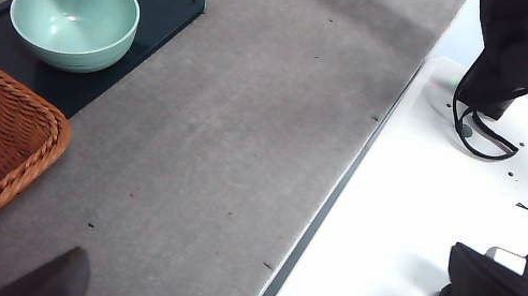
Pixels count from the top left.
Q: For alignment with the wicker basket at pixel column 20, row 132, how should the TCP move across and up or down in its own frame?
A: left 221 mm, down 72 mm
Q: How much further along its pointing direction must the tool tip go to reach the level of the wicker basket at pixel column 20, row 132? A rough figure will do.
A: about 301 mm
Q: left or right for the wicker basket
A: left
